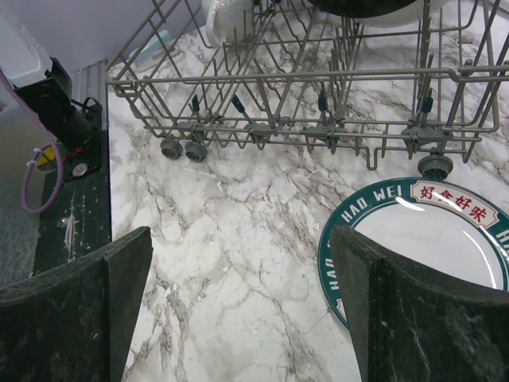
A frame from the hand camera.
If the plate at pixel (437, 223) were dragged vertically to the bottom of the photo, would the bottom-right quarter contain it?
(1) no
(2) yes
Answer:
2
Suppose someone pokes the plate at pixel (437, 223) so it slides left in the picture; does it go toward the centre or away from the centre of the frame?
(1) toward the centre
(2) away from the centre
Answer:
1
